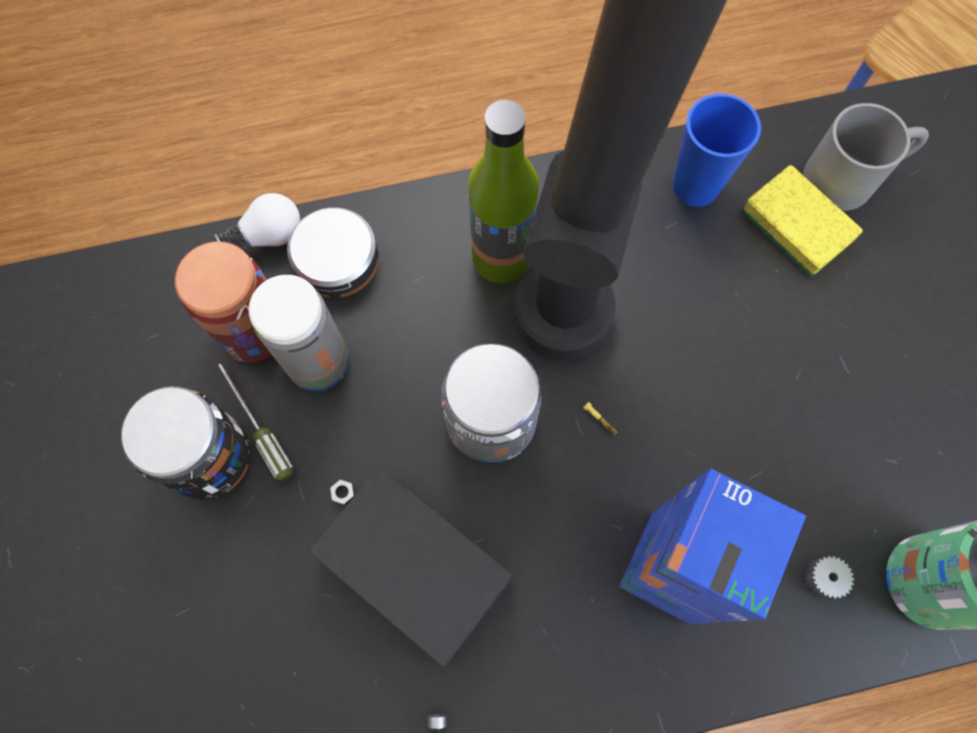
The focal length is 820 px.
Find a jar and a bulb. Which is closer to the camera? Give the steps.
Jar: pixel (185, 443), depth ≈ 65.5 cm
Bulb: pixel (265, 223), depth ≈ 78.2 cm
Depths: 65.5 < 78.2
Closer: jar
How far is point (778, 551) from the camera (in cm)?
52.4
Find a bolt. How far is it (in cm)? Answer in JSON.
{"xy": [599, 418], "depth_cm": 76.1}
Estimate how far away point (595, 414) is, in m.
0.76
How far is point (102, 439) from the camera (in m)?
0.76
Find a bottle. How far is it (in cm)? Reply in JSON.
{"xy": [502, 196], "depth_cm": 66.5}
